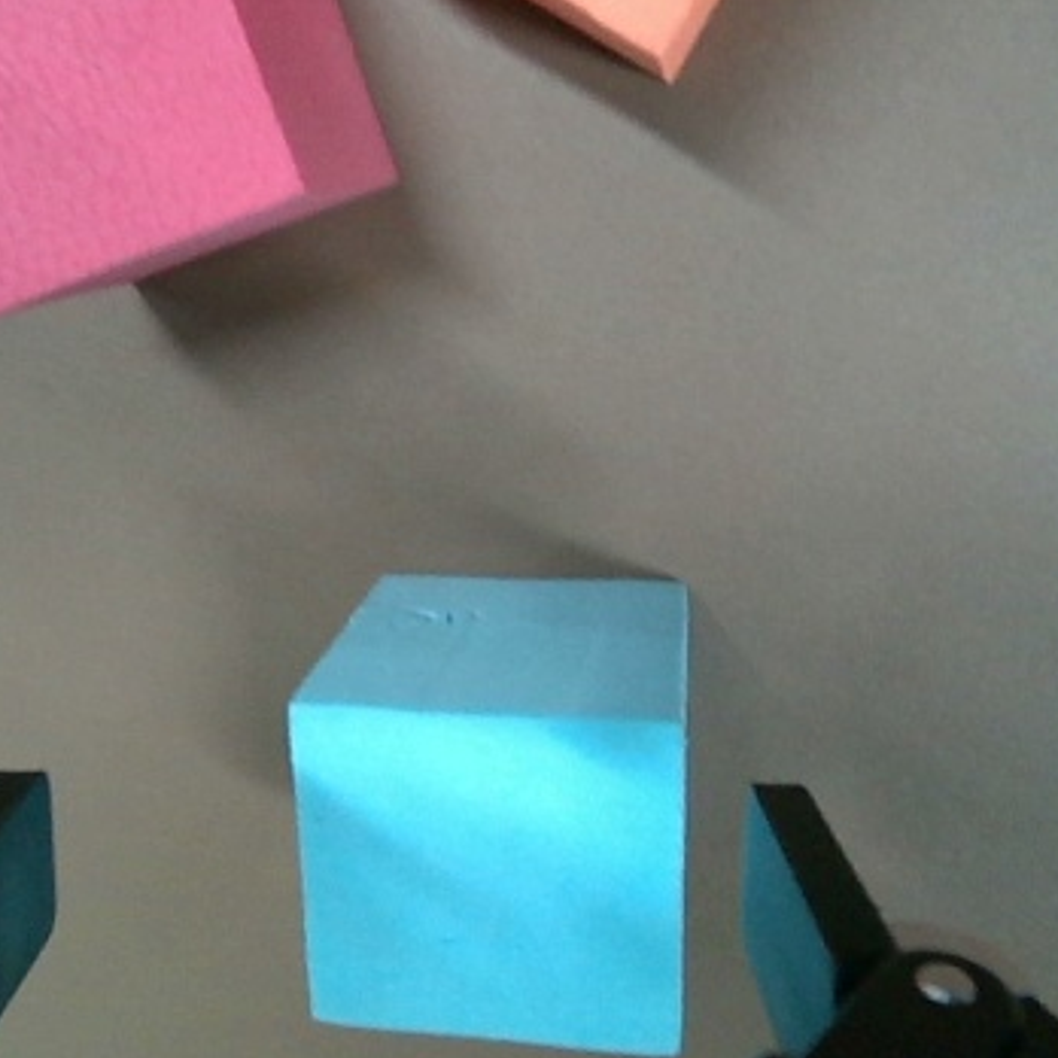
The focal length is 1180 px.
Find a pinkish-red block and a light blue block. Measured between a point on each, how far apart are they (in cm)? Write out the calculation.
Pinkish-red block: pixel (104, 41), depth: about 16.9 cm
Light blue block: pixel (487, 731), depth: about 17.6 cm
Gap across the image: about 11.5 cm
Depth gap = 17.6 - 16.9 = 0.7 cm
Distance = sqrt(gap across the image^2 + depth gap^2) = sqrt(11.5^2 + 0.7^2) = 11.5 cm
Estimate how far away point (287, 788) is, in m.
0.25
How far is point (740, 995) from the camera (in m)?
0.24
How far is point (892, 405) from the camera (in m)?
0.21
